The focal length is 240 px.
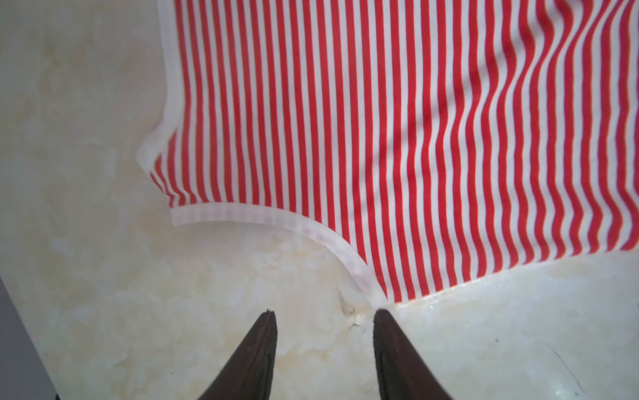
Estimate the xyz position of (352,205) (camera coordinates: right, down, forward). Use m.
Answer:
(0.023, 0.003, 0.167)

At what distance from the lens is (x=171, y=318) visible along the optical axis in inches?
7.89

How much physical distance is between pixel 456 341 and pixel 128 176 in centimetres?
27.5

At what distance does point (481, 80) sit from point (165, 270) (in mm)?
265

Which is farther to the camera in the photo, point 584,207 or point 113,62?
point 113,62

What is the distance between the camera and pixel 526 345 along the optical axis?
0.538ft

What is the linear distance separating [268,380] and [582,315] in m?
0.20

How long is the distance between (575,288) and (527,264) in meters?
0.03

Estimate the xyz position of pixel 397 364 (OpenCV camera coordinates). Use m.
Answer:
(0.022, 0.044, 0.068)

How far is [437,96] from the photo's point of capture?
15.0cm

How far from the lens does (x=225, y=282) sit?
18.9 cm

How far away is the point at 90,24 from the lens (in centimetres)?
17.6

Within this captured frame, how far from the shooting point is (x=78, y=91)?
185 mm

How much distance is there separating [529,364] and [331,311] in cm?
14.0

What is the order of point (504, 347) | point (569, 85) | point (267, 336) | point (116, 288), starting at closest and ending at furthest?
1. point (267, 336)
2. point (569, 85)
3. point (504, 347)
4. point (116, 288)

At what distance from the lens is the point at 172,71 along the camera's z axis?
17.3 centimetres

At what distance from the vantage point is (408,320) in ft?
0.57

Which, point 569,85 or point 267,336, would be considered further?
point 569,85

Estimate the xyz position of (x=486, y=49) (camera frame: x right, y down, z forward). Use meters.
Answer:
(0.104, -0.087, 0.143)

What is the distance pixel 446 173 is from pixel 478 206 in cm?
2.9

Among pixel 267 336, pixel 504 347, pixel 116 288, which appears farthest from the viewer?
pixel 116 288

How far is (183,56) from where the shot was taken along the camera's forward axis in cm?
17.0

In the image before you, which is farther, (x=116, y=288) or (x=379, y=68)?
(x=116, y=288)
